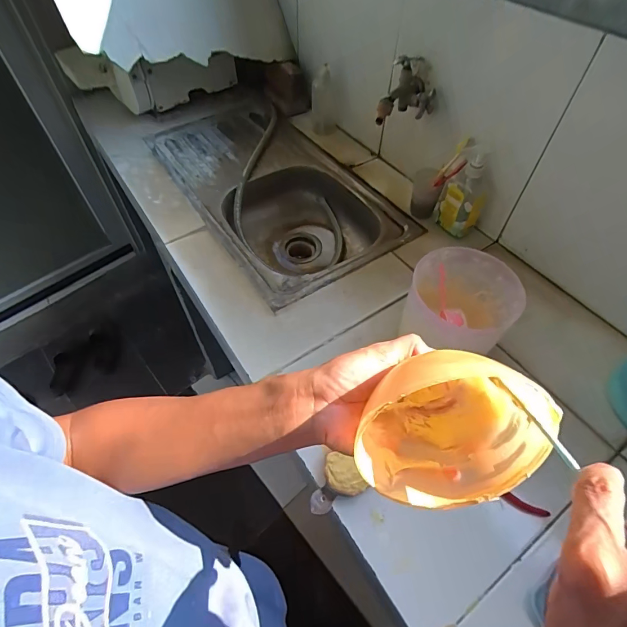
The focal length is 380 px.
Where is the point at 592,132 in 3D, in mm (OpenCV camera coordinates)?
(438, -285, 595)

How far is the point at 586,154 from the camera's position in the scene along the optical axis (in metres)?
0.626

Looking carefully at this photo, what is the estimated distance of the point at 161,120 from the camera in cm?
119.9

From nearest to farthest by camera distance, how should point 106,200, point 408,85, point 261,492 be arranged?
1. point 408,85
2. point 261,492
3. point 106,200

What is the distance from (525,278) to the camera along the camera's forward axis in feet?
2.634

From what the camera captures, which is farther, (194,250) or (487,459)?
(194,250)

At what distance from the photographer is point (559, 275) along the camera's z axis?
30.07 inches

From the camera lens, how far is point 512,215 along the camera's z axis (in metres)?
0.770

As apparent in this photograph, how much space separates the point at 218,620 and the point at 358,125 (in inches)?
45.16

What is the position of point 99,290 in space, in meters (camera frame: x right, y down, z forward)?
(-1.017, -0.109, 1.806)

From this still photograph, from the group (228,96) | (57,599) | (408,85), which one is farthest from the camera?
(228,96)

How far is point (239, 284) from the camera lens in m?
0.766

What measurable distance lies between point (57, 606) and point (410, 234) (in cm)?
80.4

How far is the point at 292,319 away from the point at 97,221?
4.672 feet

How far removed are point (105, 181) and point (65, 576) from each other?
1638 millimetres

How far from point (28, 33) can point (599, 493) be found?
5.437 feet

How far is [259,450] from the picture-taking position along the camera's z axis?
0.307m

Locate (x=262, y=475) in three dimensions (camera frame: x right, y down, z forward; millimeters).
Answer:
(-174, 552, 1324)

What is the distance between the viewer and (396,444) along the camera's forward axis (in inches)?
12.72

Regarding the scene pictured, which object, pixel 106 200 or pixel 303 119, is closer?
pixel 303 119

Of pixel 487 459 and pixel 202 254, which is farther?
pixel 202 254

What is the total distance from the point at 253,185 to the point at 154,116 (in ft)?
1.561

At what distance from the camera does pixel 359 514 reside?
1.781 ft
